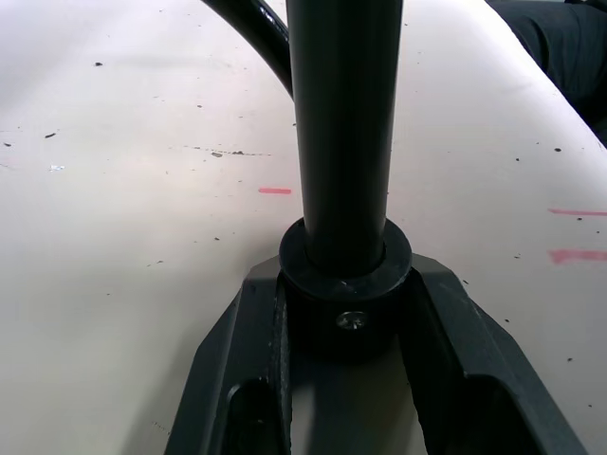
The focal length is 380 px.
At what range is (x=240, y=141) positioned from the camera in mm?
147

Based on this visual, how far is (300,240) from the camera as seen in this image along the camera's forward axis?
0.266ft

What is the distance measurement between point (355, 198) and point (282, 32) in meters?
0.036

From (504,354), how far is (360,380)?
0.035 meters

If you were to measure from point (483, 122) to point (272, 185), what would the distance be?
0.098m

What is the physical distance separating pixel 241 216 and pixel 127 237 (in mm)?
35

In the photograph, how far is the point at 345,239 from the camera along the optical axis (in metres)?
0.069

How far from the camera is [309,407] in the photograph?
0.082 m

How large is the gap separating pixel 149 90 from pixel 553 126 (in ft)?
0.598

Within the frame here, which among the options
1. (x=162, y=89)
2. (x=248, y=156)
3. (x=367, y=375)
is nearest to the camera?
(x=367, y=375)

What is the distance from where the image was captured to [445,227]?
11.6 cm

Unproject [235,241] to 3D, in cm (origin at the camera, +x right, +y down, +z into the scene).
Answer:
(-2.1, 0.4, 11.5)

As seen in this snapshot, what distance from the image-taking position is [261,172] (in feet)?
0.446

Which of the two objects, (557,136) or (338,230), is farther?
(557,136)

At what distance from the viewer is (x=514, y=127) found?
159mm

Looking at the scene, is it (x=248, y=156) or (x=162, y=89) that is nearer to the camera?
(x=248, y=156)

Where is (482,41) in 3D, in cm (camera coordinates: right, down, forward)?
(10.4, -11.0, 21.6)

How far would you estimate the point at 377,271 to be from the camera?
7.4 cm

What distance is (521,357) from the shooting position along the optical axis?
6.2 centimetres

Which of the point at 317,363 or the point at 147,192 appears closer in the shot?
the point at 317,363

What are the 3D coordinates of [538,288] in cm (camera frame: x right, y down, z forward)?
(6.5, 1.6, 10.2)

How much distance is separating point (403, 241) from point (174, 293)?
62 mm

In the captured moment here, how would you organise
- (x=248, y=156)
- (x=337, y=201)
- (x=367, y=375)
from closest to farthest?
(x=337, y=201)
(x=367, y=375)
(x=248, y=156)
